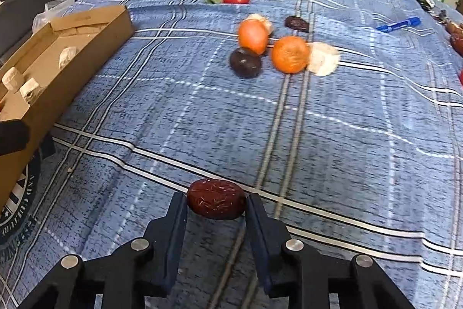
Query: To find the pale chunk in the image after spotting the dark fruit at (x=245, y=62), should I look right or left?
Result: right
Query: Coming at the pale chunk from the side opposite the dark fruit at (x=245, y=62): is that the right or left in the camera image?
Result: right
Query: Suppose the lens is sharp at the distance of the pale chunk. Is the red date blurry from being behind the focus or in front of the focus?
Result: in front of the focus
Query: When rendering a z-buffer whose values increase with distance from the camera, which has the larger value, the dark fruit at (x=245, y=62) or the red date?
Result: the dark fruit
